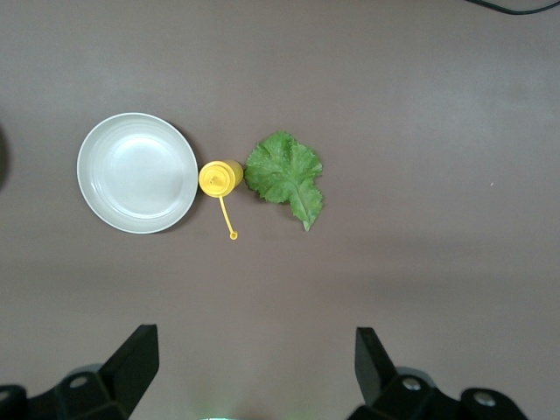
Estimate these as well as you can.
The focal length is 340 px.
Is the Euclidean distance from the gripper fingertips to the yellow squeeze bottle at (x=220, y=177) at most 700 millimetres? (yes/no)
yes
How should the yellow squeeze bottle at (x=220, y=177) be displaced, using the camera's left/right, up/down and forward/back directions, so that it sits where the leaf at (x=283, y=170) is?
right by 79 millimetres, up by 26 millimetres, forward by 140 millimetres
